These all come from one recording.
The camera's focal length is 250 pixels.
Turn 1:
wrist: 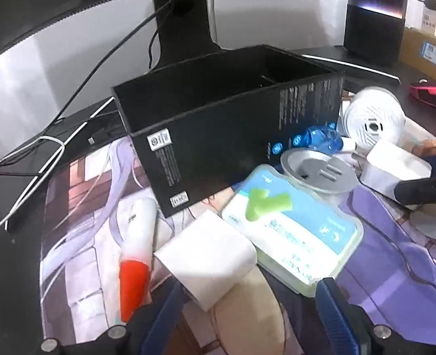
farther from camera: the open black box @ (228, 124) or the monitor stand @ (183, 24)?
Looks like the monitor stand.
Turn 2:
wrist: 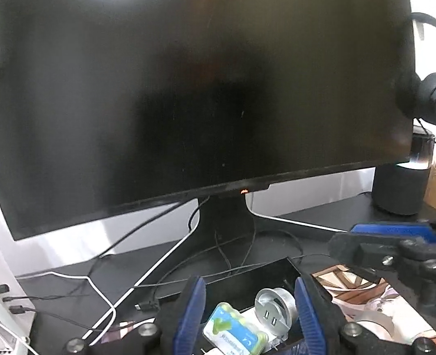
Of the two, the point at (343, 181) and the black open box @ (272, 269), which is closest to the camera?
The black open box @ (272, 269) is closest.
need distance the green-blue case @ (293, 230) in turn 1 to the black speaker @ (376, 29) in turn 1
0.523 m or so.
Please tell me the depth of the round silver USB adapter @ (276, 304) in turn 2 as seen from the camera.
That's 0.242 m.
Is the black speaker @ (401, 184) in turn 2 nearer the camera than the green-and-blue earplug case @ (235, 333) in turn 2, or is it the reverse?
The green-and-blue earplug case is closest.
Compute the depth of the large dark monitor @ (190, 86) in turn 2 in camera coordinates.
It's 0.242 m away.
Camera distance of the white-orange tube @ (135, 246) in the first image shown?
Roughly 0.146 m from the viewpoint.
